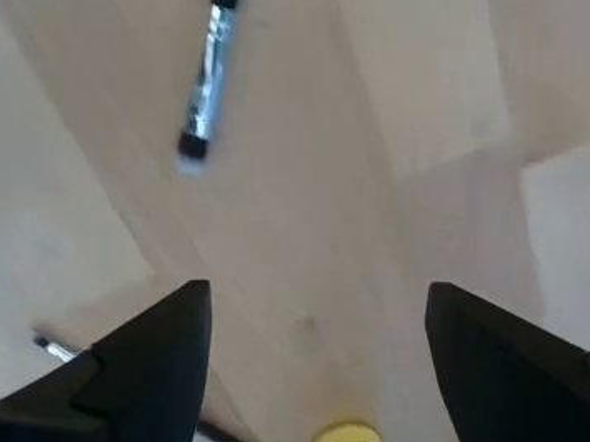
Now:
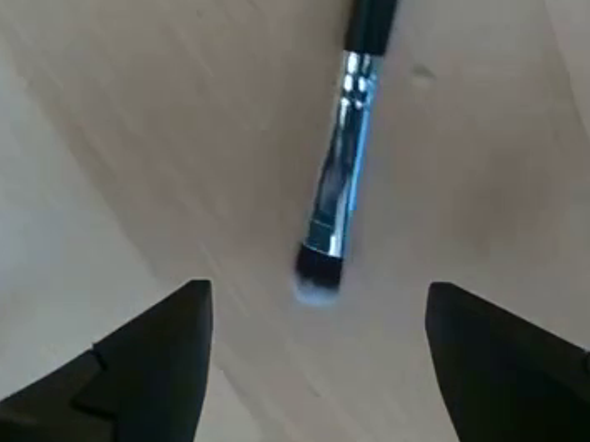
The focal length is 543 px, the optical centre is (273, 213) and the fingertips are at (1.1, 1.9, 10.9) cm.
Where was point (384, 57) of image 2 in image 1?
[235, 10]
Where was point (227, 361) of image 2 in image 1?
[125, 211]
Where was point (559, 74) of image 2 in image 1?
[338, 20]
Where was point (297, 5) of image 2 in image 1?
out of view
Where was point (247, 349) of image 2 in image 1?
[141, 204]
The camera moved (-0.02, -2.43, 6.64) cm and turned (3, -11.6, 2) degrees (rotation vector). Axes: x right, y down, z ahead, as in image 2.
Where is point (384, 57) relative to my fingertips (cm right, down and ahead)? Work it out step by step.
Same point in image 1: (235, 10)
Lens distortion: small
With the camera's turn undone = (235, 10) rotated by (-3, 11.6, -2) degrees = (339, 40)
Parallax in x = 339 − 384 = -45 px
Pixels from centre = 339 − 273 = 66 px
Depth = (focal length × move right − pixels from centre × move ahead) ÷ parallax = (543 × (-0.02) − 66 × 6.64) ÷ (-45) = (-10.86 − 438.24) ÷ (-45) = -449.1 ÷ (-45) = 10.0 cm
Right of the camera = (x − centre x) × depth ÷ focal length = (384 − 273) × 10.0 ÷ 543 = 2.0 cm
Down from the camera = (y − centre y) × depth ÷ focal length = (57 − 213) × 10.0 ÷ 543 = -2.9 cm
Offset = (right, down, depth) − fingertips = (2.0, -2.9, 10.0) − (1.1, 1.9, 10.9) = (0.9, -4.8, -0.9) cm
If I closed now, would that point be between the fingertips? no
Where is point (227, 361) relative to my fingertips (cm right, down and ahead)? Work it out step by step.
Same point in image 1: (125, 211)
Lens distortion: small
With the camera's turn undone = (125, 211) rotated by (-3, 11.6, -2) degrees = (239, 242)
Parallax in y = 242 − 361 = -119 px
Pixels from centre = 242 − 213 = 29 px
Depth = (focal length × move down − pixels from centre × move ahead) ÷ parallax = (543 × (-2.43) − 29 × 6.64) ÷ (-119) = (-1319.49 − 192.56) ÷ (-119) = -1512.05 ÷ (-119) = 12.7 cm
Right of the camera = (x − centre x) × depth ÷ focal length = (227 − 273) × 12.7 ÷ 543 = -1.1 cm
Down from the camera = (y − centre y) × depth ÷ focal length = (361 − 213) × 12.7 ÷ 543 = 3.5 cm
Offset = (right, down, depth) − fingertips = (-1.1, 3.5, 12.7) − (1.1, 1.9, 10.9) = (-2.2, 1.6, 1.8) cm
If I closed now, would that point be between the fingertips? no
